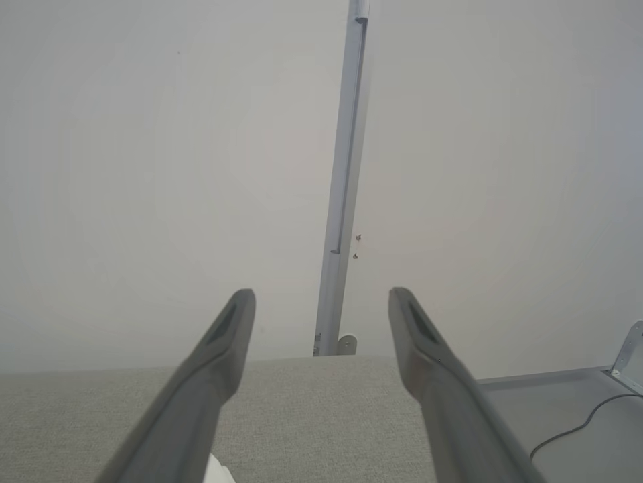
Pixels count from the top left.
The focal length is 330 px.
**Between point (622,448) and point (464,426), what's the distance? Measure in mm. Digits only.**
1281

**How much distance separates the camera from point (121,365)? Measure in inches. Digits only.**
20.7

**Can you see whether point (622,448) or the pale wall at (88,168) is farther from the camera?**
point (622,448)

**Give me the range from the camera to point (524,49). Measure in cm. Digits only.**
60.3

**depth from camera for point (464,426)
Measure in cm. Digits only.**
6.4

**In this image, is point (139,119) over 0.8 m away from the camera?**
no

